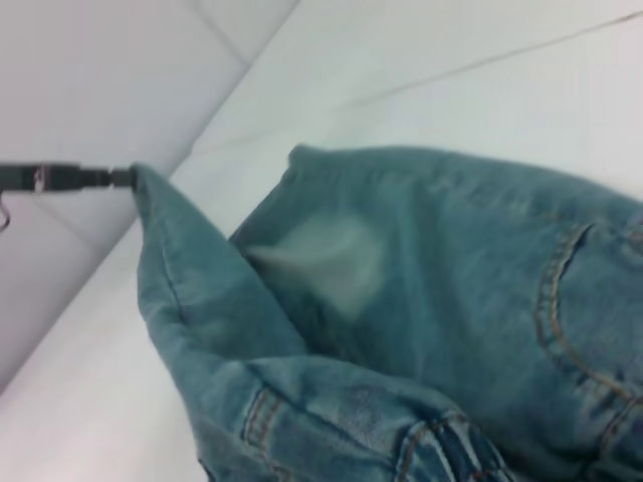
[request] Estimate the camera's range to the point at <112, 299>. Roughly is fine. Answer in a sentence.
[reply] The camera is separated from the point at <112, 299> by 31in.
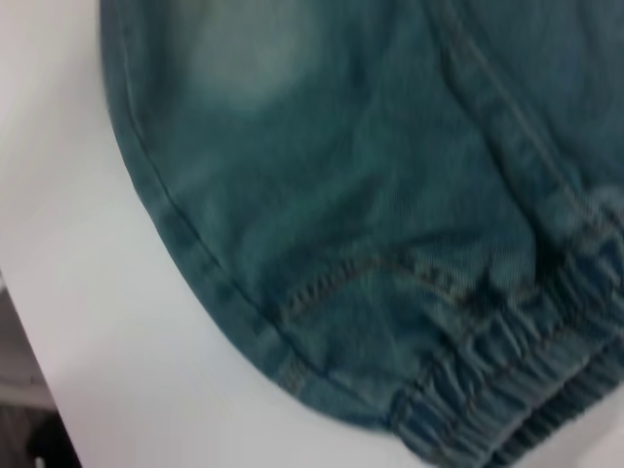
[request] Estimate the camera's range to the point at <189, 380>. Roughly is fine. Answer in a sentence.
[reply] The camera is separated from the point at <189, 380> by 12in.
